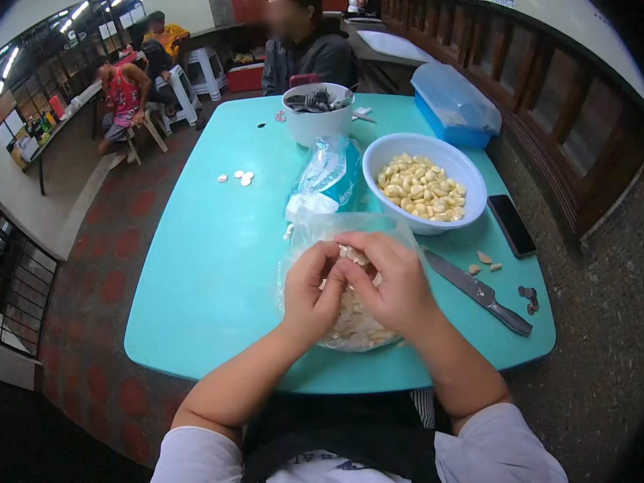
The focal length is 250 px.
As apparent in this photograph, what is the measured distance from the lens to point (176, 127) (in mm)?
2046

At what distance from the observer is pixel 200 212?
1.643 feet

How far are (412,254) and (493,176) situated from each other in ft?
1.78

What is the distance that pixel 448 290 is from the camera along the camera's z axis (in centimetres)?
39.6

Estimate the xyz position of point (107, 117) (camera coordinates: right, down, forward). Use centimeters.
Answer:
(-199.6, -121.8, 143.6)

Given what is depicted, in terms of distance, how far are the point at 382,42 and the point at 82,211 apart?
2.69 meters

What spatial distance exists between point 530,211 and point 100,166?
315.0cm

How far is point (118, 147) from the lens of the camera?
5.344 ft

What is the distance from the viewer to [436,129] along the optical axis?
635 millimetres

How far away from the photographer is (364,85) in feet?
6.16

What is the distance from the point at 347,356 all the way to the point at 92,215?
7.741ft

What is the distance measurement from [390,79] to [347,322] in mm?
1663

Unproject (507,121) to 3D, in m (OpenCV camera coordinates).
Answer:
(0.527, -0.338, 0.483)

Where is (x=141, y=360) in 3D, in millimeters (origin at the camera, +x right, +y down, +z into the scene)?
(-326, 217, 323)

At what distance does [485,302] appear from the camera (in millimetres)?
371

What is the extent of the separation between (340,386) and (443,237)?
341 millimetres

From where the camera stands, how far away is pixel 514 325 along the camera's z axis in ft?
1.14

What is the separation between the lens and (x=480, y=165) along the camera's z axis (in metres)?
0.57
